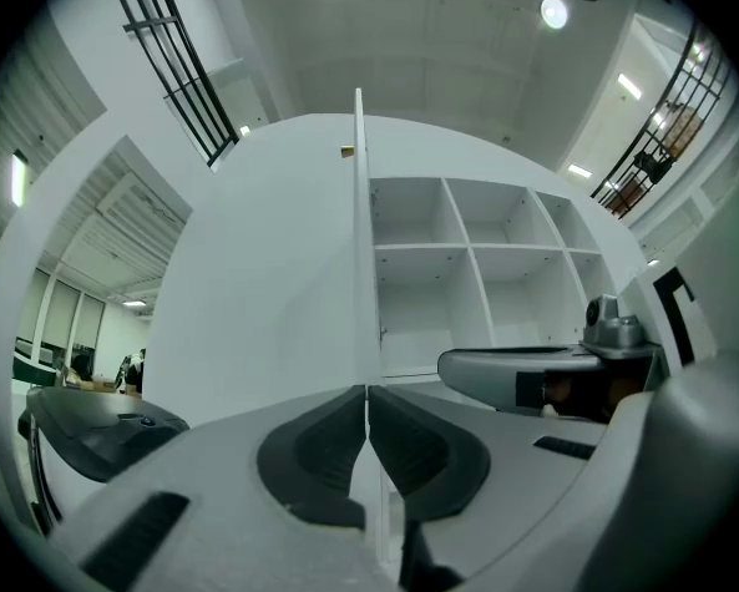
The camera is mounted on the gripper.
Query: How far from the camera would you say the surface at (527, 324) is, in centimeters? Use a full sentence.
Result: In this image, the depth of the surface at (527, 324) is roughly 62.6 centimeters.
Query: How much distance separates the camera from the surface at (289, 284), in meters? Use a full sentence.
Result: The distance from the camera to the surface at (289, 284) is 0.744 meters.
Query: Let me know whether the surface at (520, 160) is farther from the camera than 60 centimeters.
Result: Yes
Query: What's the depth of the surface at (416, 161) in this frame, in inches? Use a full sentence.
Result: The camera is separated from the surface at (416, 161) by 40.3 inches.
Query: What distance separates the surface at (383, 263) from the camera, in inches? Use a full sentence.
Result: From where the picture was taken, the surface at (383, 263) is about 21.8 inches away.
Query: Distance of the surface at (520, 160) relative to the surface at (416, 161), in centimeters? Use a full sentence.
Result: The distance separating the surface at (416, 161) and the surface at (520, 160) is roughly 95.9 centimeters.
